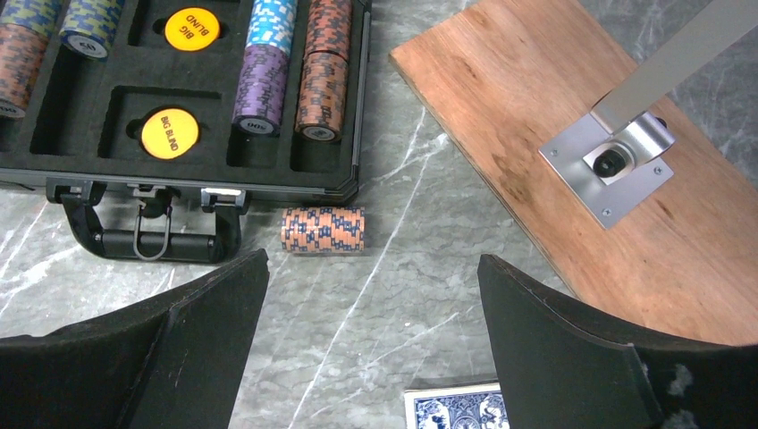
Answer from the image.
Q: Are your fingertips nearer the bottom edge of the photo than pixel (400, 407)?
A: No.
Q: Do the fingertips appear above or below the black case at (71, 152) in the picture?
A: Below.
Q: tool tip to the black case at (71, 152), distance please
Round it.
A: 13 inches.
